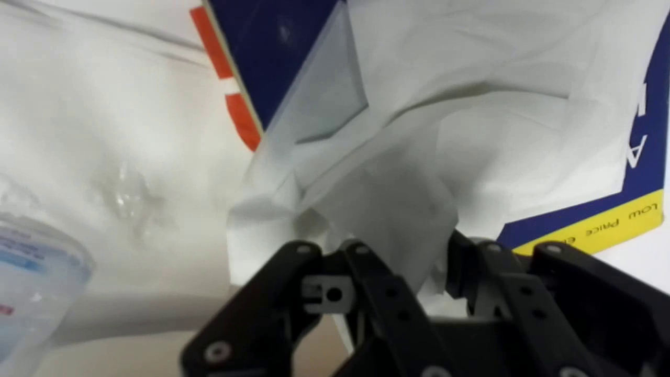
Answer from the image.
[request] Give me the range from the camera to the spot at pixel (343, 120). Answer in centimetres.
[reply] It's roughly 15.1 cm from the lens.
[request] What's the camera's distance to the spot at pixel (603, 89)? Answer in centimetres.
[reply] It's roughly 16.6 cm from the lens.
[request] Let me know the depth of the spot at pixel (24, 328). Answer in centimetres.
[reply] It's roughly 15.2 cm from the lens.
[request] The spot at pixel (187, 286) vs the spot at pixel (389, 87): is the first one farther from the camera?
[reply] yes
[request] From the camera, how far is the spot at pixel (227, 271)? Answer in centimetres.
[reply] 20.8 cm, roughly.
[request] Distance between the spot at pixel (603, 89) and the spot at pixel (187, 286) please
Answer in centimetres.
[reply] About 22.2 cm apart.
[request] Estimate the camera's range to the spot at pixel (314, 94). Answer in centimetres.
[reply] Close to 14.3 cm.
